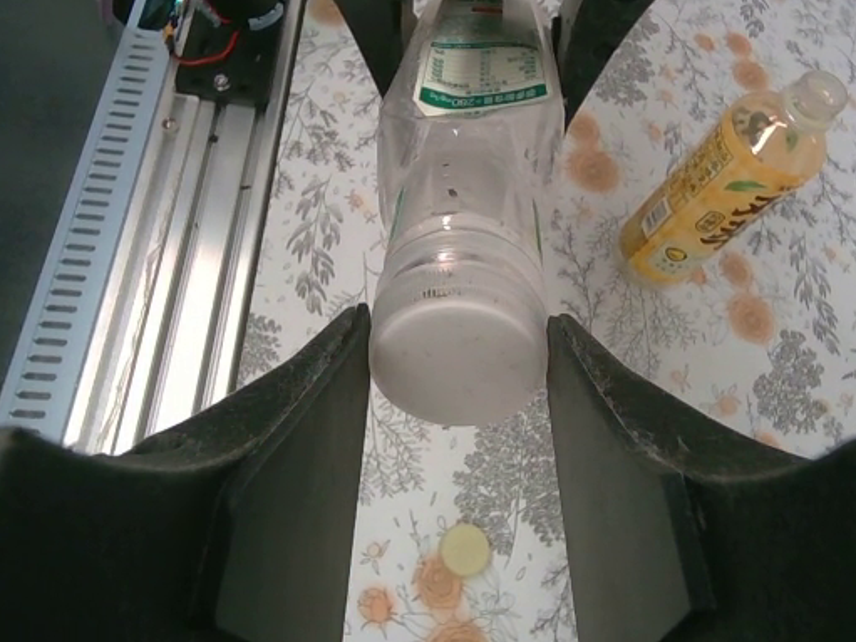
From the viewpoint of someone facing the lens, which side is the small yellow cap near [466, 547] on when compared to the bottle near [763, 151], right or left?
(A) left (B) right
(B)
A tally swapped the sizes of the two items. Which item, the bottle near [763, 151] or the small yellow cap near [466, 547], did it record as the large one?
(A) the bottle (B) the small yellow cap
(B)
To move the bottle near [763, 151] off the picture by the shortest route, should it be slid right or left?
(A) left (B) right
(B)
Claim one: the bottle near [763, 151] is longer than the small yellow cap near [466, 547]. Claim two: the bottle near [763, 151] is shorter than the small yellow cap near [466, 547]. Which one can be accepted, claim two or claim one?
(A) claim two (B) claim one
(B)
